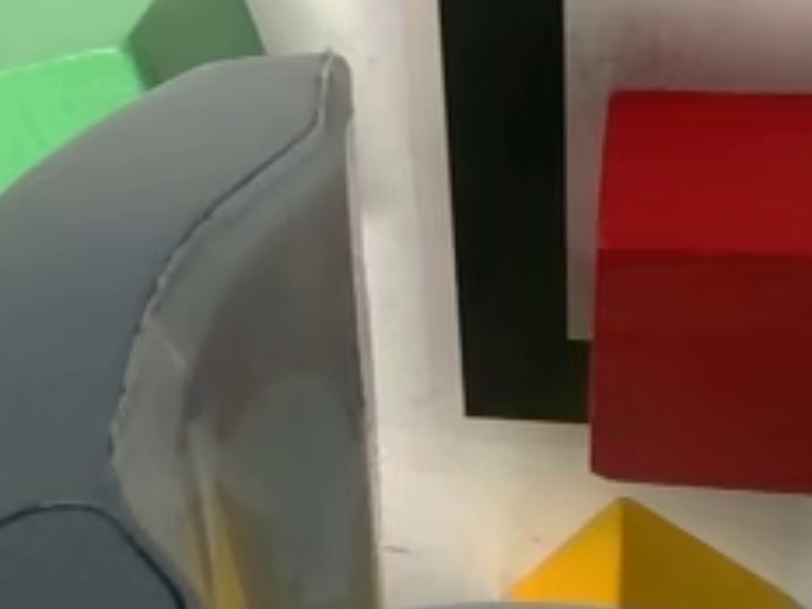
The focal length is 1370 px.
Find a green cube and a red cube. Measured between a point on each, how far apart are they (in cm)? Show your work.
Green cube: at (50, 50), depth ~ 17.4 cm
Red cube: at (768, 246), depth ~ 16.6 cm
Offset across the image ~ 9.2 cm
Depth offset = 17.4 - 16.6 = 0.8 cm
Distance = sqrt(offset across the image**2 + depth offset**2) = sqrt(9.2**2 + 0.8**2) = 9.2 cm
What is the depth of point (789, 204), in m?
0.173
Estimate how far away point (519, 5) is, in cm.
19.7
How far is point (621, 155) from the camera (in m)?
0.186
